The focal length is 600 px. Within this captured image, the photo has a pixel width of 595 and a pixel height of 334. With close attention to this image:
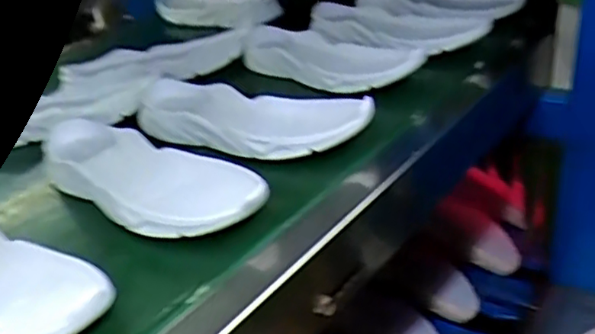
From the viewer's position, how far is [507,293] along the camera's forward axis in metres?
0.885

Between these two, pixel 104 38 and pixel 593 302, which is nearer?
pixel 593 302

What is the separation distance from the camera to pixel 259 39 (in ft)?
2.560

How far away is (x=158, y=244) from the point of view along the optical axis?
482 millimetres

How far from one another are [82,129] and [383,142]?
296mm

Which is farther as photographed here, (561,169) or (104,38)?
(104,38)

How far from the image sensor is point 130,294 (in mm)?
422

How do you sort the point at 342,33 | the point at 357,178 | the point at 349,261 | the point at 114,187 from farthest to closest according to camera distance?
the point at 349,261 → the point at 342,33 → the point at 357,178 → the point at 114,187

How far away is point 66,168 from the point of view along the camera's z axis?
0.541 m

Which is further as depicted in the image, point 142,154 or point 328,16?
point 328,16

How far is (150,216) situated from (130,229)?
28mm

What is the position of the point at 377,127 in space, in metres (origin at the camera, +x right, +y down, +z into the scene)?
(0.075, -0.037, 0.565)

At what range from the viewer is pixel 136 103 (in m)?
0.642

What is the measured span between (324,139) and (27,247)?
256 millimetres

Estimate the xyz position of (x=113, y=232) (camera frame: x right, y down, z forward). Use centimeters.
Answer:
(-15.4, 5.5, 50.2)

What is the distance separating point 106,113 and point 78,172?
0.152 meters

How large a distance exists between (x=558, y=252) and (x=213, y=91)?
59.4 centimetres

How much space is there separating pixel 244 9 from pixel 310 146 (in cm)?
43.8

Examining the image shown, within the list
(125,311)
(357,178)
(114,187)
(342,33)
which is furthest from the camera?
(342,33)

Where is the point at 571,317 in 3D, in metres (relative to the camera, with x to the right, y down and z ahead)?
(0.364, 0.200, 0.798)

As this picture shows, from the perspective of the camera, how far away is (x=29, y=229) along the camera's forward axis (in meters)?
0.525

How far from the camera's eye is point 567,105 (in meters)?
0.660

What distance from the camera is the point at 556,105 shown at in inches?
26.30
